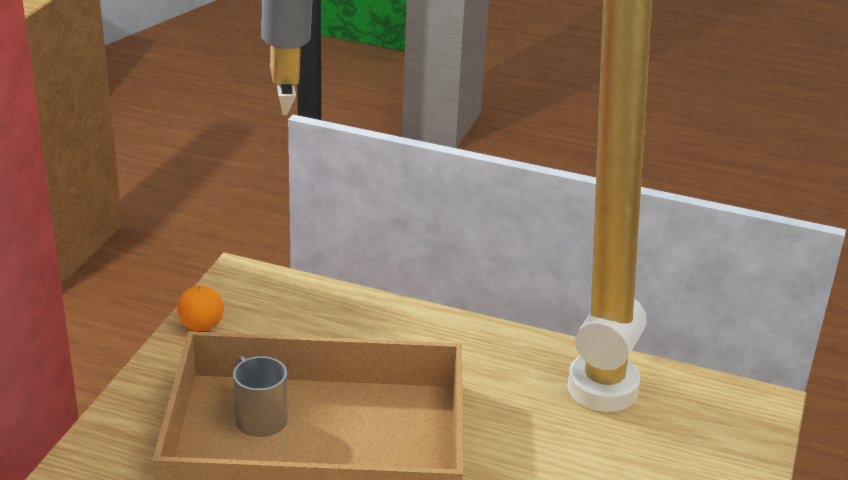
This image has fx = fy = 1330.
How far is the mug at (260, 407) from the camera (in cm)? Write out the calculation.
Physical size ≈ 10.7 cm
Endpoints: (259, 356), (261, 436)
Apparent size = √((261 - 259)² + (436 - 356)²) = 80 px
Distance from the camera = focal length × physical size / apparent size = 1330 × 10.7 / 80 = 177.9 cm
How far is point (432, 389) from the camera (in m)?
1.88
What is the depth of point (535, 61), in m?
4.88
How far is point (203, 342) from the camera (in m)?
1.85
